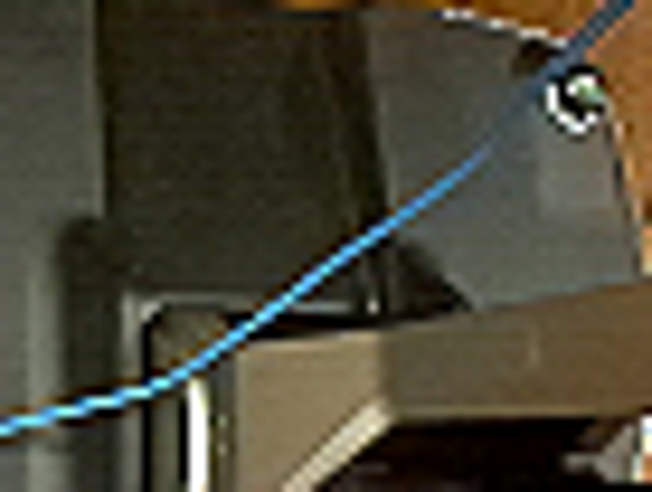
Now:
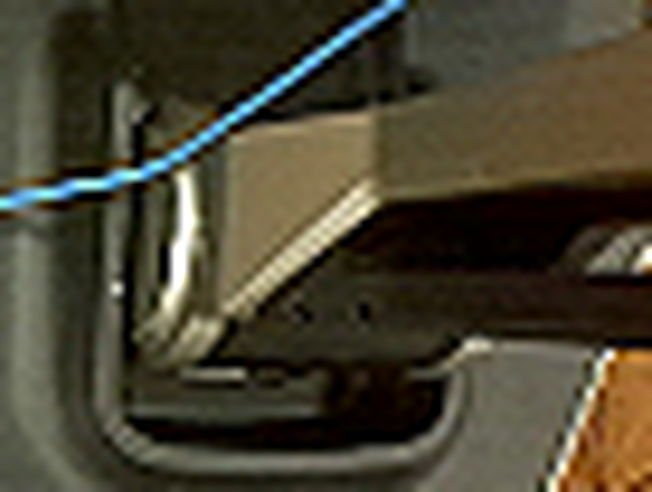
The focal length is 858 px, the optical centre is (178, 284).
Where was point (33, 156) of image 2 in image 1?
[42, 369]
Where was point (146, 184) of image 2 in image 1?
[154, 401]
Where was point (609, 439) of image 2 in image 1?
out of view
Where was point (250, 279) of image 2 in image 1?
out of view
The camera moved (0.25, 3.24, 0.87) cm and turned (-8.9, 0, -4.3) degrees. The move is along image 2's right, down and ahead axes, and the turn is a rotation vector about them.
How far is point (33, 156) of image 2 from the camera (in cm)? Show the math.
Match in image 1: (42, 369)
Lens distortion: small
Corrected for the turn = (42, 369) rotated by (8.9, 0, 4.3) degrees = (41, 225)
Parallax in y = 225 - 156 = 69 px
Pixels from centre = 225 - 284 = -59 px
Depth = (focal length × move down - pixels from centre × move ahead) / parallax = (858 × 3.24 - (-59) × 0.87) / 69 = (2779.92 - (-51.33)) / 69 = 2831.25 / 69 = 41.0 cm
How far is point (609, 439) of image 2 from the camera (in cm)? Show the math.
Match in image 1: out of view, so can't triangulate
Depth ≈ 101.9 cm
